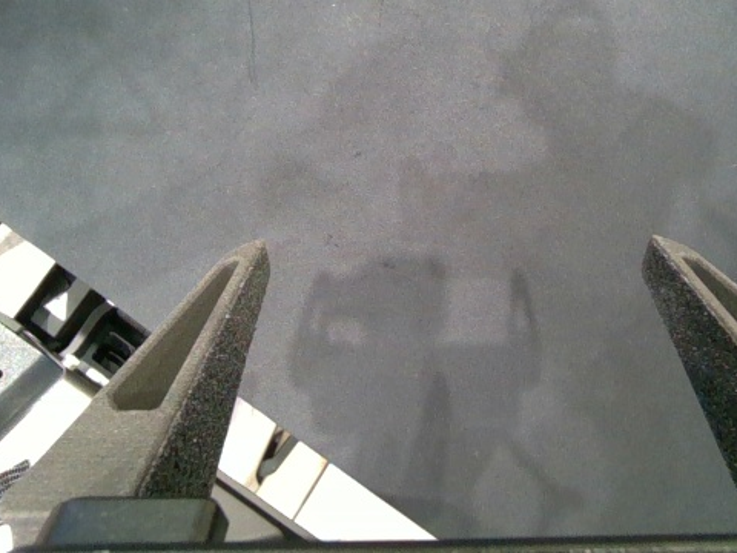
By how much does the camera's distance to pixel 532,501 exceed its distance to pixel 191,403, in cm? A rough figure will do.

18 centimeters more distance.

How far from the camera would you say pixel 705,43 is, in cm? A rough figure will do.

It's 24 centimeters away.

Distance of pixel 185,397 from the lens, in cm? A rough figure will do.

Depth: 8 centimeters.

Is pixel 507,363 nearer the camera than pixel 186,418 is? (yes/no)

No.

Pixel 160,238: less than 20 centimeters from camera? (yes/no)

No.

